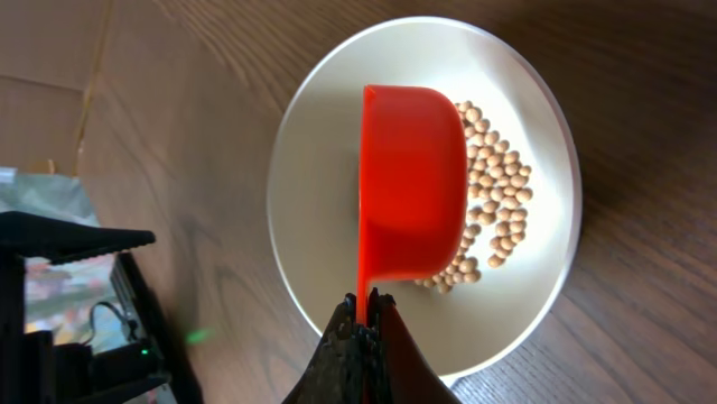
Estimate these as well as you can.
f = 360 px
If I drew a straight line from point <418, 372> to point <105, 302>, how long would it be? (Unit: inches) 26.1
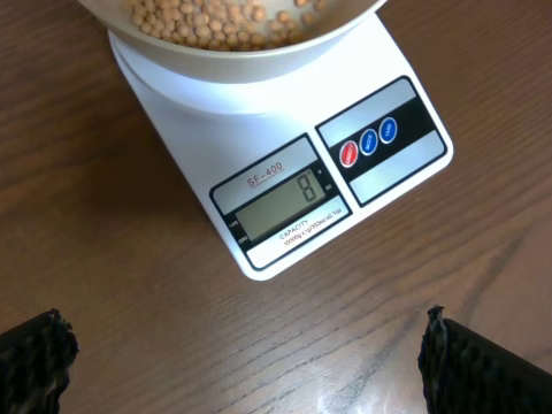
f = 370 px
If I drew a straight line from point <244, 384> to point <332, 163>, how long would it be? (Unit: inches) 5.5
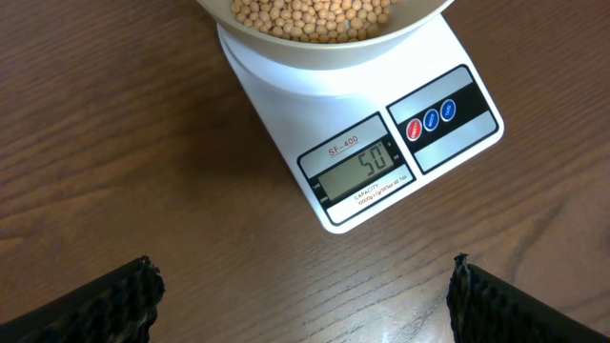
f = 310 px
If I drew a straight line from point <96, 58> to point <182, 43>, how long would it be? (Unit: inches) 2.7
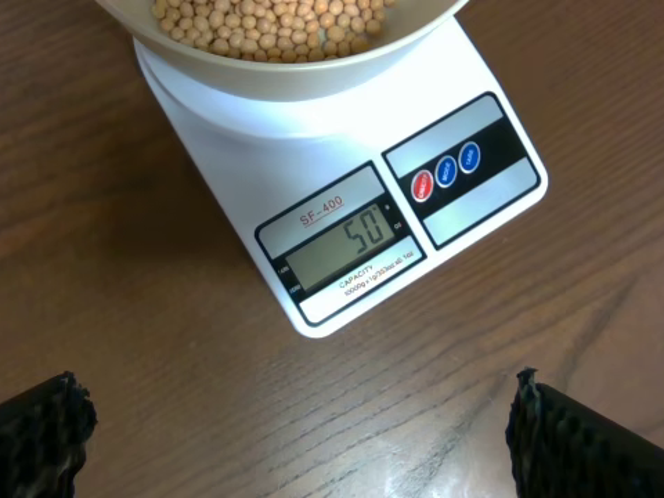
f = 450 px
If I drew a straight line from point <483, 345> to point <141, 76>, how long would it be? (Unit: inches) 9.0
